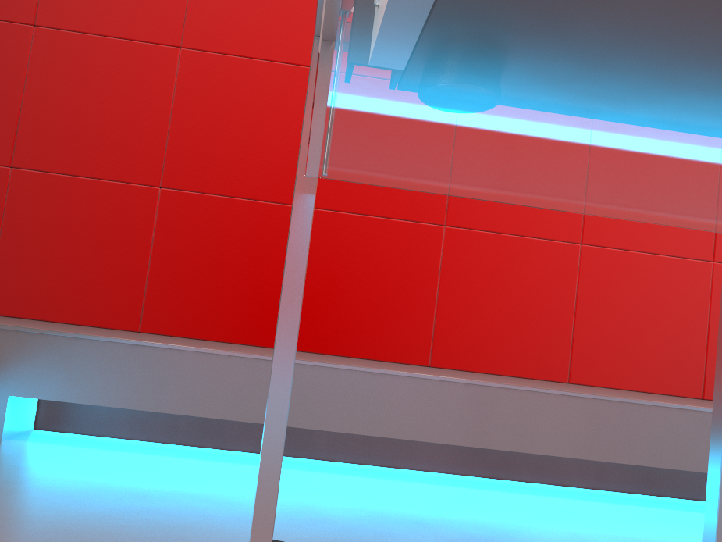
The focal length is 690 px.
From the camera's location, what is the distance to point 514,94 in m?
0.44

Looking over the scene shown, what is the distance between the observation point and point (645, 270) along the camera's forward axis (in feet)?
8.28

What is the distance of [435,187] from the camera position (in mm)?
711

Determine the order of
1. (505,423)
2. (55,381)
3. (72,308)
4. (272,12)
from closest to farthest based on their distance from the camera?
(55,381) → (505,423) → (72,308) → (272,12)

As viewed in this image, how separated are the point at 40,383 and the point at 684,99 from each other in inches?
57.4

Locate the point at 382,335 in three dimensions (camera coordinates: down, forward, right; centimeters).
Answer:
(22, 240, 7)

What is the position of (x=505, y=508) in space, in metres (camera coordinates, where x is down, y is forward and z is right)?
(0.50, 1.45, 0.30)

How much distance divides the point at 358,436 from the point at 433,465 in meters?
0.21

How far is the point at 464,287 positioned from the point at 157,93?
1265 mm

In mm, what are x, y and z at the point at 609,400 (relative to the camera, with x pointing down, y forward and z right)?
(305, 1640, 585)

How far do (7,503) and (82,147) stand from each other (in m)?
1.57

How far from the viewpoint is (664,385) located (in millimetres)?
2491

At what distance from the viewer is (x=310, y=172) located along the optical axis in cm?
71

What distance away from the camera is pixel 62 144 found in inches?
92.3

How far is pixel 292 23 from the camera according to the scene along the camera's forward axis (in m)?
2.47

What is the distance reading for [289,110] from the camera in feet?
8.00

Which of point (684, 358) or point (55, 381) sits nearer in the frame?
point (55, 381)

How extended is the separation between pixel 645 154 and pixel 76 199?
2161 millimetres

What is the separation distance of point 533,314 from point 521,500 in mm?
1016

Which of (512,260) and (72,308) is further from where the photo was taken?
(512,260)

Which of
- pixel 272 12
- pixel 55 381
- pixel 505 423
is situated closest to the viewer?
pixel 55 381

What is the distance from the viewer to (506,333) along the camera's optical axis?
2.45 metres

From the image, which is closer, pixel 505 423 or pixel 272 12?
pixel 505 423
